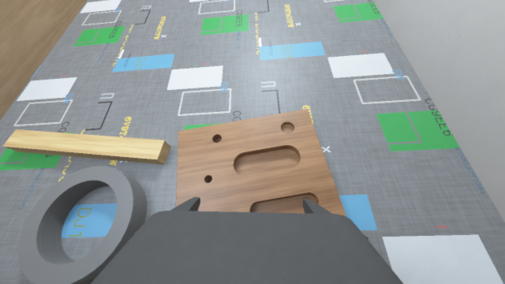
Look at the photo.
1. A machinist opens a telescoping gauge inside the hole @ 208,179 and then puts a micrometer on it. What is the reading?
About 1 centimeter
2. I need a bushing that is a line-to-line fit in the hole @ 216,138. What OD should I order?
About 1 centimeter
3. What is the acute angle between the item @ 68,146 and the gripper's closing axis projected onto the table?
About 6°
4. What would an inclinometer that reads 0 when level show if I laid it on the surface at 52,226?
About 90°
